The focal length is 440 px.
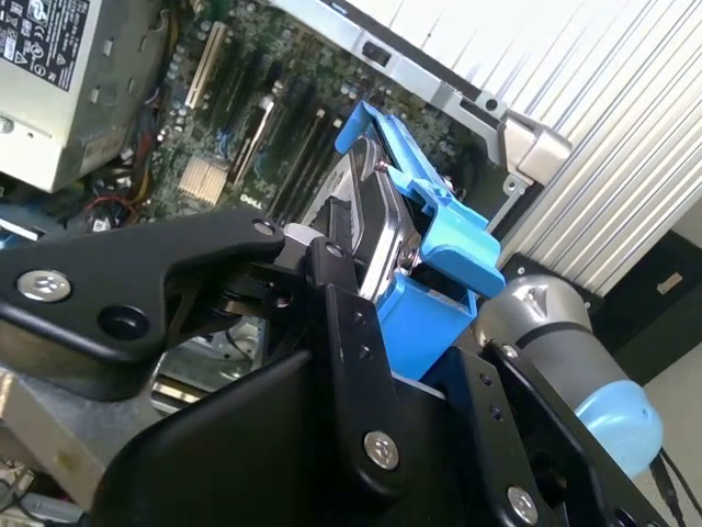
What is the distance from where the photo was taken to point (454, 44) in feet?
1.489

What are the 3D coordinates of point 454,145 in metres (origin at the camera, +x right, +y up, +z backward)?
(0.110, 0.121, -0.453)

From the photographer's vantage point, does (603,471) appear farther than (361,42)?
No

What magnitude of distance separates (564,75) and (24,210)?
54.7cm

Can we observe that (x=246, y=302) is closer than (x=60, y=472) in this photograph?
No

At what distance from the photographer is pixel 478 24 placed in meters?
0.446

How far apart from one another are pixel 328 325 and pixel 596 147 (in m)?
0.530

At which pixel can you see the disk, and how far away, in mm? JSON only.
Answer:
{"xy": [368, 214], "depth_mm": 139}

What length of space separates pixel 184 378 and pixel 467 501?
0.507 m

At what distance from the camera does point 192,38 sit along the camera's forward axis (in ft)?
1.341

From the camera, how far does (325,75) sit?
1.418 feet

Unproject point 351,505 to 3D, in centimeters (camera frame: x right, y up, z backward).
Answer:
(0.0, -3.5, -6.2)

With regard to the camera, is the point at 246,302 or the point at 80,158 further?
the point at 80,158

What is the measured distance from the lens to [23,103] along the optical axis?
1.005 ft

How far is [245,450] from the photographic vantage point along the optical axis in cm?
6.4

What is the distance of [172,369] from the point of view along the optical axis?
515 millimetres

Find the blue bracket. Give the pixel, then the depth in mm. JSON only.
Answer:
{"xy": [439, 235], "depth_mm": 118}

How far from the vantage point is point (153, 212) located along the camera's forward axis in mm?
496
